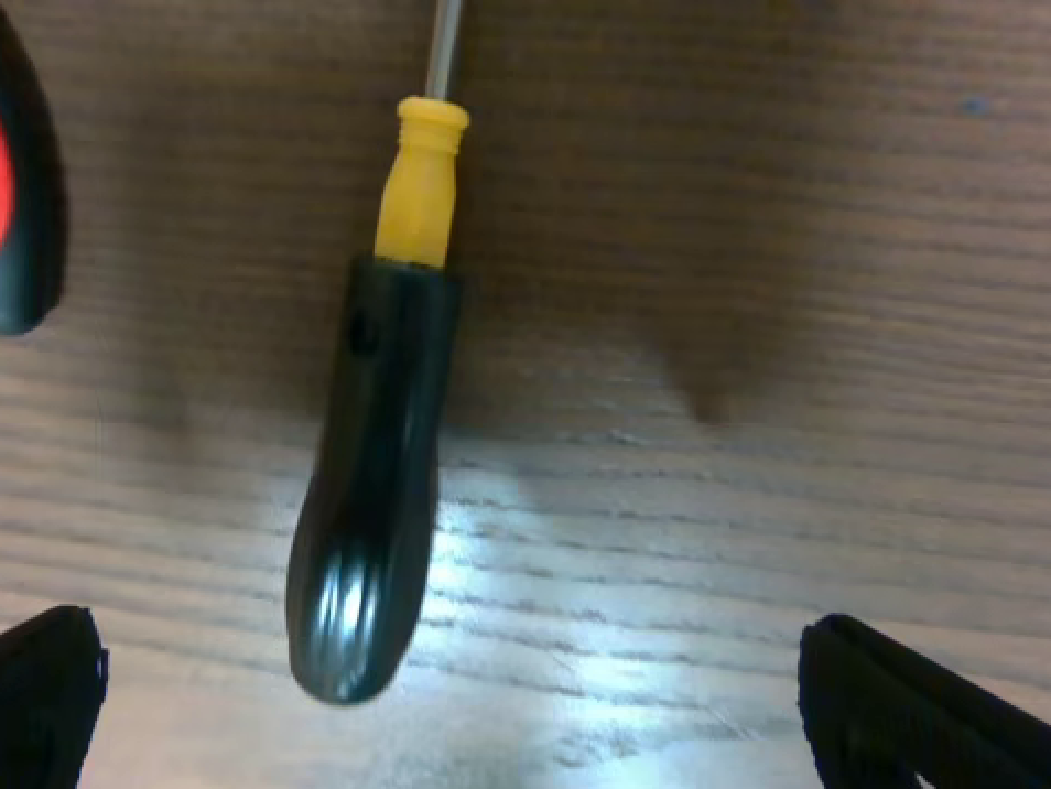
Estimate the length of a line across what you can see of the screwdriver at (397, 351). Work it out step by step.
Actual size ≈ 1.7 cm
Edge pixels: (337, 342), (448, 360)
Size in the image = √((448 − 337)² + (360 − 342)²) = 112 px
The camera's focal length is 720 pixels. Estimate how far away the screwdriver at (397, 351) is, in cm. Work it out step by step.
Distance from the camera = focal length × actual size / size in the image = 720 × 1.7 / 112 = 10.9 cm
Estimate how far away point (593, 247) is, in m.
0.118
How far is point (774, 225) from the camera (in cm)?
11.6
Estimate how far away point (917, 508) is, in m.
0.127
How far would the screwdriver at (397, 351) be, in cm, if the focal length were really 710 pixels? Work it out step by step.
Distance from the camera = focal length × actual size / size in the image = 710 × 1.7 / 112 = 10.8 cm
